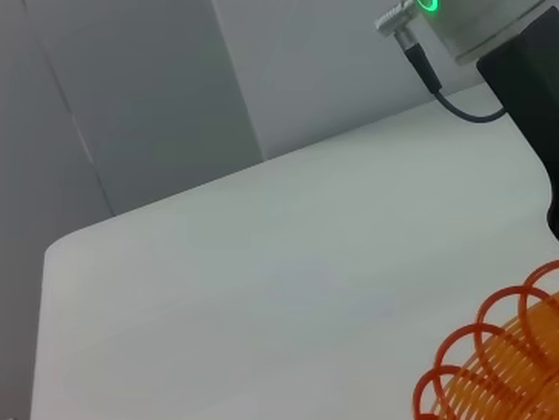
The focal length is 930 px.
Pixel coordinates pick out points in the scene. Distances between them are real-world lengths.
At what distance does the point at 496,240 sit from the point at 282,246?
0.558 feet

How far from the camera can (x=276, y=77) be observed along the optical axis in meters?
0.88

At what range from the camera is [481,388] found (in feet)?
1.46

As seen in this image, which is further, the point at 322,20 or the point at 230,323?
the point at 322,20

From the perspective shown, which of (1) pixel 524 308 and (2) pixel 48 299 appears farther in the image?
(2) pixel 48 299

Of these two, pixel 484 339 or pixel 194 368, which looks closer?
pixel 484 339

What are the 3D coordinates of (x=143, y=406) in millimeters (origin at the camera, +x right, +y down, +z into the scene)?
(-77, 113, 555)

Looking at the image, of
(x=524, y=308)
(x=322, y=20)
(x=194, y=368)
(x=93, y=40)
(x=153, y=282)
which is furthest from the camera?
(x=93, y=40)

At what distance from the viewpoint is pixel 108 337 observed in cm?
65.4

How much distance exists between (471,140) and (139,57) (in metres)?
0.51

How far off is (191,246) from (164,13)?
473 millimetres

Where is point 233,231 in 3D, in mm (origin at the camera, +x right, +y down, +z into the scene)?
(-37, 17, 762)

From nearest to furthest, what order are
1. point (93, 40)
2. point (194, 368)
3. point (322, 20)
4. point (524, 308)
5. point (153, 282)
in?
point (524, 308) → point (194, 368) → point (153, 282) → point (322, 20) → point (93, 40)

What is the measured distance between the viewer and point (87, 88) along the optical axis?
45.53 inches

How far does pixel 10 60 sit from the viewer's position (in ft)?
3.71

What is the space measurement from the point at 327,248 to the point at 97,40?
57.3 cm

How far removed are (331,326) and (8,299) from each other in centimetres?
75.6

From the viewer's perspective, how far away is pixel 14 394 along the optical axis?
1.27 metres

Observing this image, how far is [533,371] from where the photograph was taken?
45.1cm

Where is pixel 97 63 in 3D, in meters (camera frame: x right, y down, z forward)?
(-0.219, -0.178, 1.149)

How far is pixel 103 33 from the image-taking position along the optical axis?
1137mm

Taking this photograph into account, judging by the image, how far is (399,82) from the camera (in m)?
0.91

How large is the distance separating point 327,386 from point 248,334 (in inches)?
3.75
